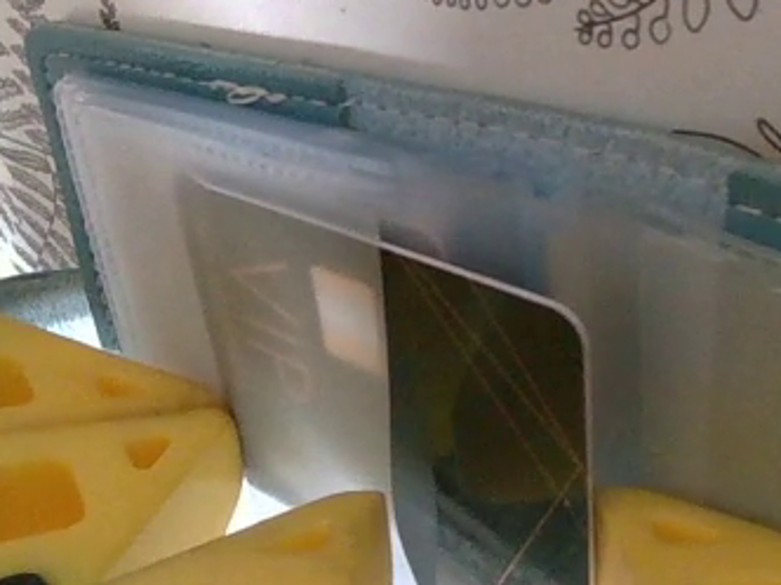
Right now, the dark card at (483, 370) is 19 mm from the gripper tips.
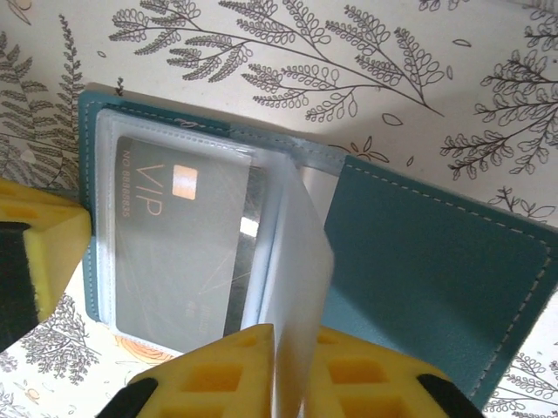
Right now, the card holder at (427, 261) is 43 mm from the gripper tips.
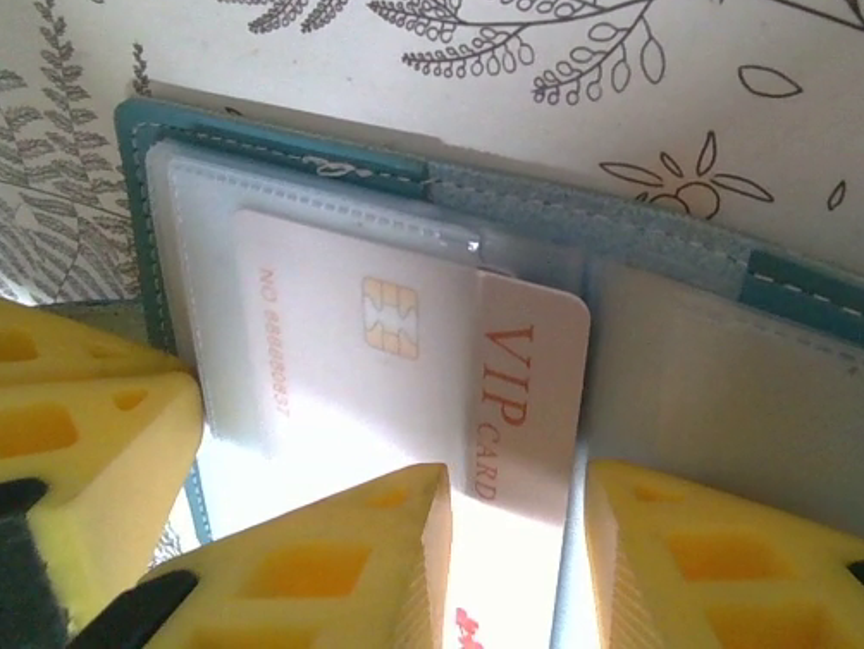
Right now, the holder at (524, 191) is 42 mm from the gripper tips.
